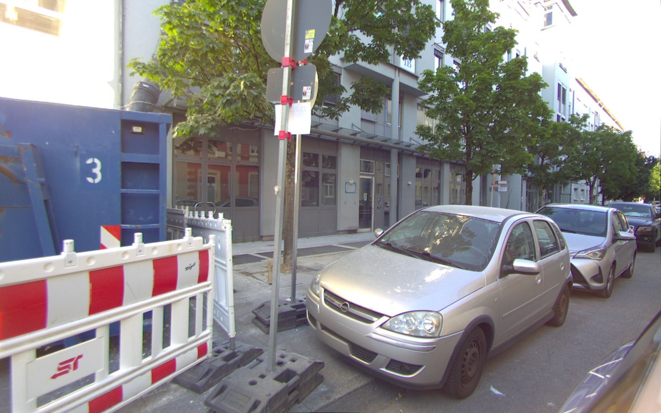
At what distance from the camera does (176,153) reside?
905 centimetres

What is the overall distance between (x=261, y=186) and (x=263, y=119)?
5.22 metres

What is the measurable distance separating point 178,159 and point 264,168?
2586 mm

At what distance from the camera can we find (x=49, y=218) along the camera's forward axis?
8.89 feet

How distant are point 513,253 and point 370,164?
12.9 metres

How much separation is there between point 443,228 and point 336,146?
31.7 feet

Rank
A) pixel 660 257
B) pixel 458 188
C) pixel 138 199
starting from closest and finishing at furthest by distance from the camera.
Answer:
1. pixel 138 199
2. pixel 660 257
3. pixel 458 188

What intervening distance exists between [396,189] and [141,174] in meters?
11.9

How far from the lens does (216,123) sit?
9.79m

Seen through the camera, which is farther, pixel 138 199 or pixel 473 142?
pixel 473 142

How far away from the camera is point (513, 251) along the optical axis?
4460 mm

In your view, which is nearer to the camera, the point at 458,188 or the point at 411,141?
the point at 411,141

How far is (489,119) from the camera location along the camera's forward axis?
11809mm

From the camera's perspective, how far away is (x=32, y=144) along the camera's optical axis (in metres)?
2.60

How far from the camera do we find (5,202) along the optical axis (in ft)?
8.52

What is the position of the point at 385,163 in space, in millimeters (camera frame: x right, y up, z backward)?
(3024, 1924, -17500)

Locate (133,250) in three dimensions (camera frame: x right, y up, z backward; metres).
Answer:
(-1.76, -0.42, -3.11)

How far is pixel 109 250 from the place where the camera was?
2.91m

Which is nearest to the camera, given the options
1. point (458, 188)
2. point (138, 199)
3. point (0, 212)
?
point (0, 212)

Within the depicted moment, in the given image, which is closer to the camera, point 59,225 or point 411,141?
point 59,225

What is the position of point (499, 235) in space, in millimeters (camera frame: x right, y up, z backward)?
(1693, -312, -3347)

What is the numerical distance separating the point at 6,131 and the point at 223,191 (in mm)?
7411

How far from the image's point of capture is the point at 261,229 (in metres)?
10.8
